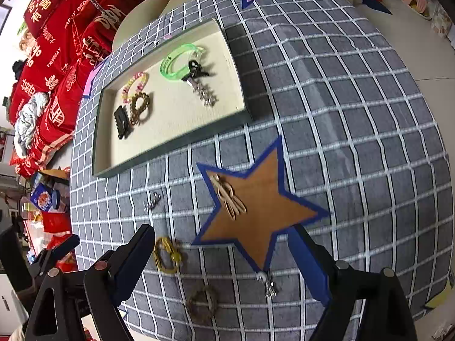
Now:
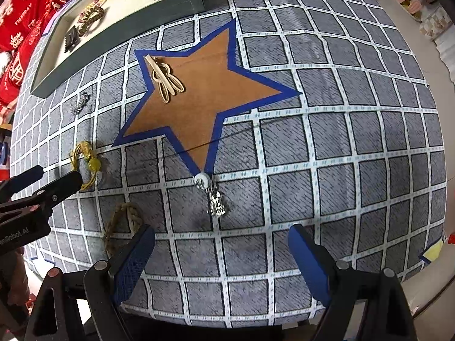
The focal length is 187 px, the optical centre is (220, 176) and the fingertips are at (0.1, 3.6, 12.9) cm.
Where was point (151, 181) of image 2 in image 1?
[225, 273]
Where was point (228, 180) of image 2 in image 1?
[279, 275]
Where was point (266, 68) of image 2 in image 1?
[308, 190]
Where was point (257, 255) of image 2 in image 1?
[295, 316]
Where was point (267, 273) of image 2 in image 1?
[300, 326]
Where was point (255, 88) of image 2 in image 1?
[299, 211]
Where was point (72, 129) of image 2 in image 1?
[147, 221]
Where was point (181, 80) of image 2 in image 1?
[243, 201]
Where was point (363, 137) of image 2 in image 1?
[377, 236]
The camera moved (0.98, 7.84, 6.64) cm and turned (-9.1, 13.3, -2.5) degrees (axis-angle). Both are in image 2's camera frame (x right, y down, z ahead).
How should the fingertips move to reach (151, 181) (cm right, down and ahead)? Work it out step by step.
Match in image 1: (225, 273)
Lens distortion: too large to triangulate
Depth ≈ 14.9 cm
Right of the camera ≈ -5.8 cm
Down from the camera ≈ 0.4 cm
Offset = (right, down, depth) - fingertips = (-5.8, 0.4, 14.9) - (0.1, 3.6, 12.9) = (-5.9, -3.2, 2.0) cm
Between the fingers? no
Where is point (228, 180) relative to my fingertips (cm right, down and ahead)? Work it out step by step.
Match in image 1: (279, 275)
Lens distortion: too large to triangulate
Depth ≈ 13.9 cm
Right of the camera = (x - centre x) × depth / focal length = (228 - 220) × 13.9 / 187 = 0.6 cm
Down from the camera = (y - centre y) × depth / focal length = (180 - 176) × 13.9 / 187 = 0.3 cm
Offset = (right, down, depth) - fingertips = (0.6, 0.3, 13.9) - (0.1, 3.6, 12.9) = (0.5, -3.3, 1.0) cm
Between the fingers? no
